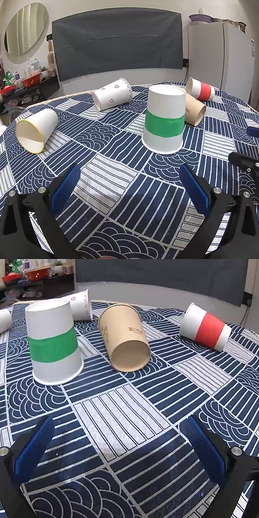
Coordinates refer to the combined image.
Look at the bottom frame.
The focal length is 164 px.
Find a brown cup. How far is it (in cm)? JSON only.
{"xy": [126, 338], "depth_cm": 18.1}
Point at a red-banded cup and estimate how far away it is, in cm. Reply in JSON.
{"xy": [206, 327], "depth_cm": 25.0}
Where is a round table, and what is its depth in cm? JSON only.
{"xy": [251, 380], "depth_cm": 20.4}
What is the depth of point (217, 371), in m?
0.220
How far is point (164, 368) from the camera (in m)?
0.221
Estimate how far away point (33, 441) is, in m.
0.077
